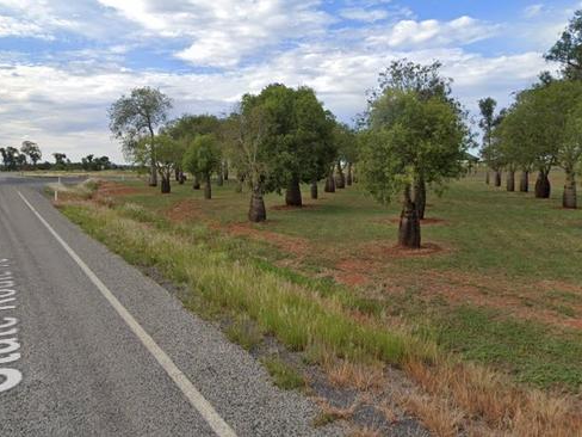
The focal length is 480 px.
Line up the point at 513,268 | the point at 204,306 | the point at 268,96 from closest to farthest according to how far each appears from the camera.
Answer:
the point at 204,306 < the point at 513,268 < the point at 268,96

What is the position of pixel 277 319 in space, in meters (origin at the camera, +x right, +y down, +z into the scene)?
(-0.22, 1.57, 7.55)

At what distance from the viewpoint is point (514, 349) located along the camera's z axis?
8641mm

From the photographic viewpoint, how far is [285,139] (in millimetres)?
31746

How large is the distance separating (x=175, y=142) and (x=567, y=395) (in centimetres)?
5645

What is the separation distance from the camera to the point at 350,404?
5069mm

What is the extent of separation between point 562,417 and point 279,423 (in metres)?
2.93

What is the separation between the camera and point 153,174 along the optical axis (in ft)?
210

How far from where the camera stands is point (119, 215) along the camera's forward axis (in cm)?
2679

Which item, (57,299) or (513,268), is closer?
(57,299)

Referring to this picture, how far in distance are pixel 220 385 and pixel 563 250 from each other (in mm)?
16853

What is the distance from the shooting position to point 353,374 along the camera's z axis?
568cm

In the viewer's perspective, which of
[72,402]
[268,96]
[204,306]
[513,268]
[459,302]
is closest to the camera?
[72,402]

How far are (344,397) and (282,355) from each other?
54.7 inches

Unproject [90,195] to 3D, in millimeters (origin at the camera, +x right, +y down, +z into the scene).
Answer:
(-19296, -2235, 45414)

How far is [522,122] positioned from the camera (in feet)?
119

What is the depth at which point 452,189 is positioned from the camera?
57781 millimetres

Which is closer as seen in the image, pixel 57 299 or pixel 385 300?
pixel 57 299

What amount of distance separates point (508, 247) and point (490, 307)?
28.7 feet

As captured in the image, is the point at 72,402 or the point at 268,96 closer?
the point at 72,402

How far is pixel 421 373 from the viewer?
5.96 m

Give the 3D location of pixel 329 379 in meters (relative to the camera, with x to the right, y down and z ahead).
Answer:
(0.45, 1.86, 5.65)

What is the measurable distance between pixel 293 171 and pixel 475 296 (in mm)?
21160
